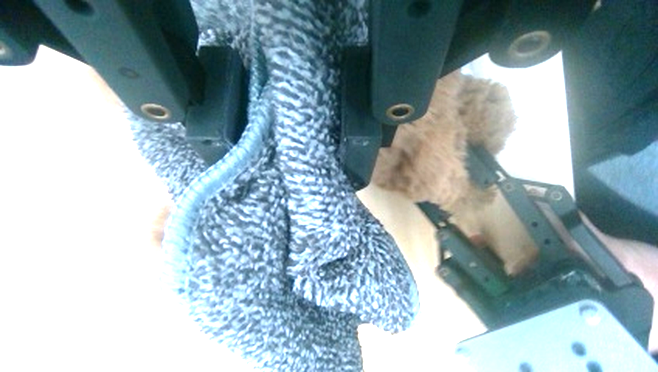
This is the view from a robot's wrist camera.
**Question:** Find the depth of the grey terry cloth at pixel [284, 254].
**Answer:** 87 millimetres.

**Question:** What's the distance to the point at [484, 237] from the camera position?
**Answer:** 277 millimetres.

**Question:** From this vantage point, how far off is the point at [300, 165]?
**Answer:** 80 millimetres.

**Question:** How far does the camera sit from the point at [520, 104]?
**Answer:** 240 millimetres.

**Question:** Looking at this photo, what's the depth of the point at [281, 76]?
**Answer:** 73 millimetres.

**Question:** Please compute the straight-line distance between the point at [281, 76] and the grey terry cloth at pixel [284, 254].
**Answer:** 44 millimetres.

